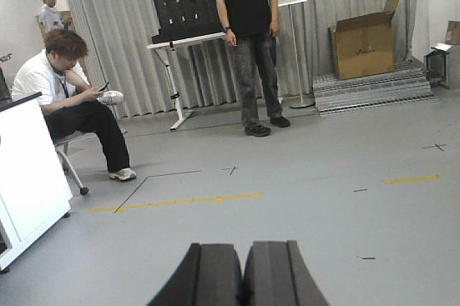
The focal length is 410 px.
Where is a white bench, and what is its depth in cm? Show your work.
Position in the image: (18, 175)
Edges: (10, 107), (37, 239)
Apparent size = √((37 - 10)² + (239 - 107)²) = 135 px
Physical size ≈ 70.6 cm
Depth = focal length · physical size / apparent size = 410 · 70.6 / 135 = 214.4 cm
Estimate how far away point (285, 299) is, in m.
0.094
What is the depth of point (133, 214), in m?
2.388
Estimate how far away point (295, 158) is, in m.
2.756
